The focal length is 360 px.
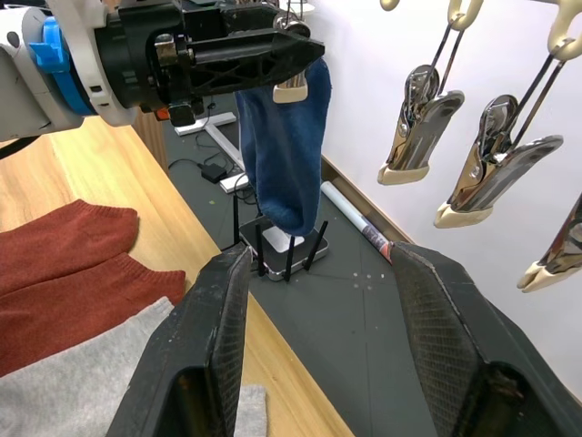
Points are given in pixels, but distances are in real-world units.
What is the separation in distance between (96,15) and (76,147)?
13.96 inches

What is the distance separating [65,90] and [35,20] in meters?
0.032

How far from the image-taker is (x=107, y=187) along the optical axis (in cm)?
41.1

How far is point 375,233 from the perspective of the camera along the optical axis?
3.745 feet

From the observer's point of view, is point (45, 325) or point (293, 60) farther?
point (45, 325)

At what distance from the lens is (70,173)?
0.427 meters

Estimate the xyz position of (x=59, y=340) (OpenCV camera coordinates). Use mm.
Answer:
(-177, 93, 275)

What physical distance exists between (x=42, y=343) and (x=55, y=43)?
8.63 inches

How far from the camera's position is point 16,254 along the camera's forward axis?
0.328 m

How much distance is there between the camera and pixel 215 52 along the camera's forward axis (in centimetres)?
18.4

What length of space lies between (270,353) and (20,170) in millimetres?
369

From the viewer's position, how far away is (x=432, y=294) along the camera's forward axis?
0.075 m

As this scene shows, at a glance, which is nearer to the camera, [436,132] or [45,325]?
[436,132]

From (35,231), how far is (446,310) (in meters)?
0.396

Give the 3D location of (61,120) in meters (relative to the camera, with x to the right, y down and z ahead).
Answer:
(-0.125, -0.054, 0.194)

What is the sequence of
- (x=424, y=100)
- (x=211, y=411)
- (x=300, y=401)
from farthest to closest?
(x=300, y=401)
(x=424, y=100)
(x=211, y=411)

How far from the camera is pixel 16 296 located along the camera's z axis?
0.300 meters

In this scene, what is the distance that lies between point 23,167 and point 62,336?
0.255m

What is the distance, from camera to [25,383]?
9.35 inches

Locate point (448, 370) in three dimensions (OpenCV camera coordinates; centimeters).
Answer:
(3.0, 2.8, 6.7)

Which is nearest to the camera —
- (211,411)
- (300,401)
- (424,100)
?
(211,411)

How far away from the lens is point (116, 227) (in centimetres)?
36.2
